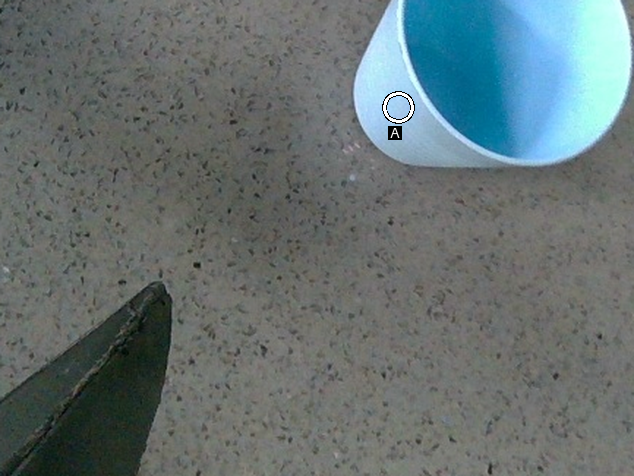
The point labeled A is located three inches from the end effector's fingertips.
